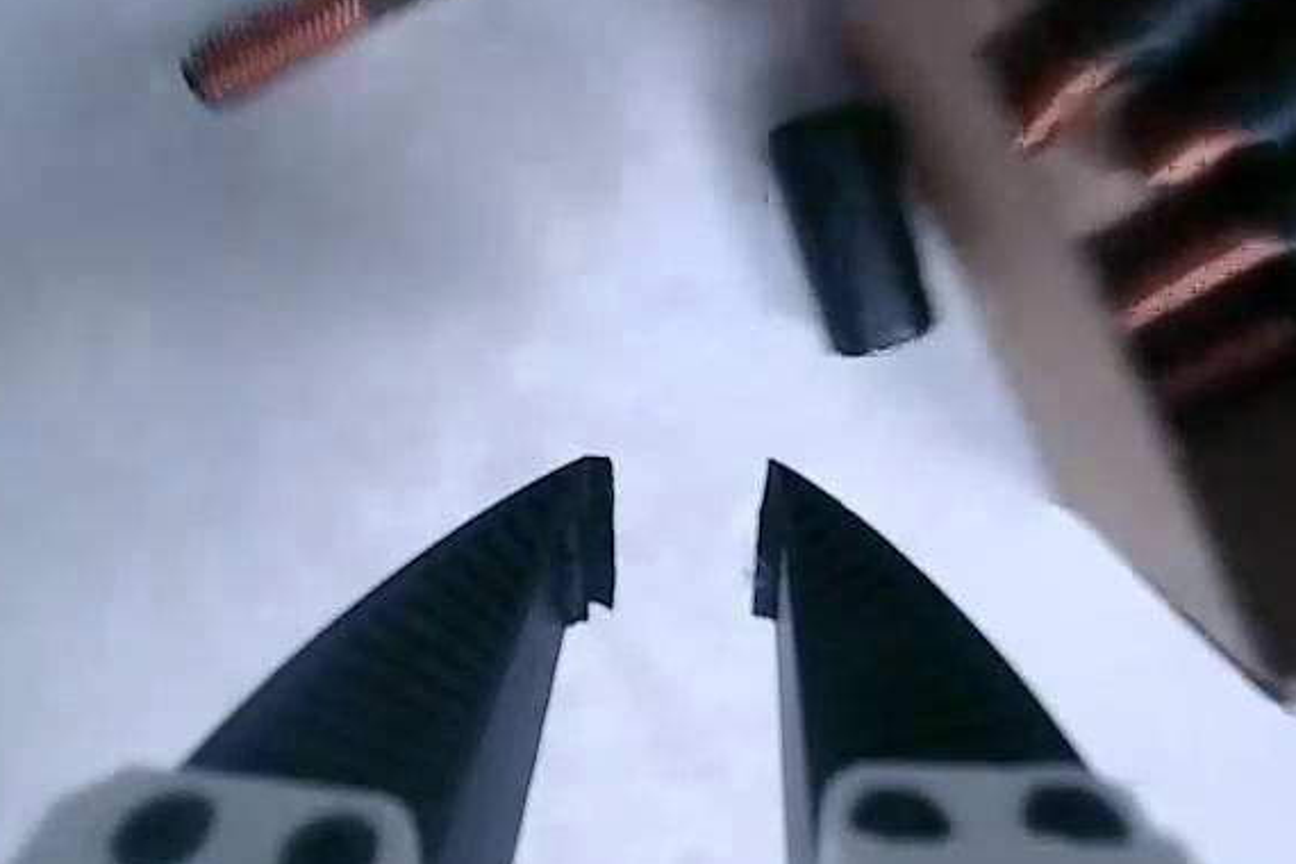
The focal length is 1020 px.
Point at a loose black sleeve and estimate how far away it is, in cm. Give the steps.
Position in the image: (846, 226)
Opposite edges: (824, 108), (884, 351)
Span in pixels = √((884 - 824)² + (351 - 108)²) = 250 px
True span ≈ 3.6 cm
Distance = focal length · true span / span in pixels = 1020 · 3.6 / 250 = 14.7 cm
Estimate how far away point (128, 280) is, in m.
0.149
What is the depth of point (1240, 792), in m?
0.194
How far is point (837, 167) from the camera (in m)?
0.142
